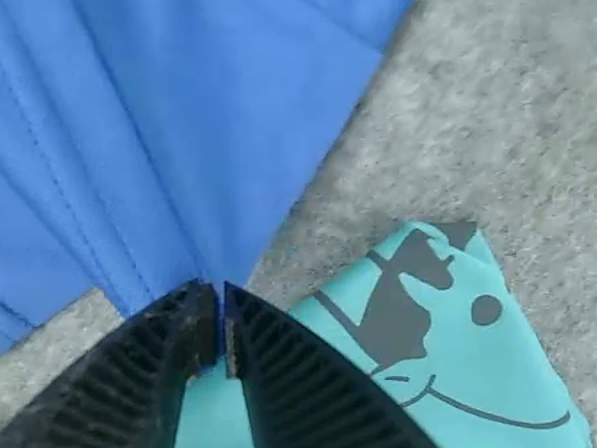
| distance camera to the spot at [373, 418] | 9.3 cm |
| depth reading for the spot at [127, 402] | 9.4 cm |
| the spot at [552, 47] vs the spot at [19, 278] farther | the spot at [552, 47] |
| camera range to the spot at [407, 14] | 16.8 cm |
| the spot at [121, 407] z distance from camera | 9.3 cm |
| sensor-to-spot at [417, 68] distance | 17.4 cm |
